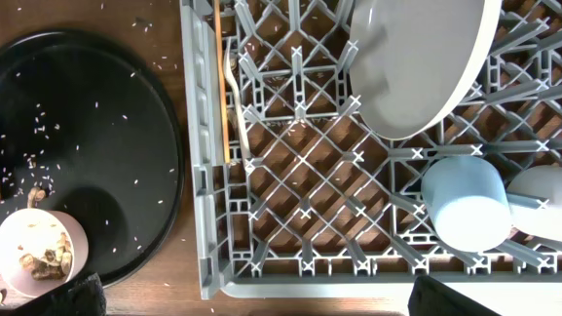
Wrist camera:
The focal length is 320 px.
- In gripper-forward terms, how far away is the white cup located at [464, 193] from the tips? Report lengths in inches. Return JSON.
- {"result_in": 7.1}
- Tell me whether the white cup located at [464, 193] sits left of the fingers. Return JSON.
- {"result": false}
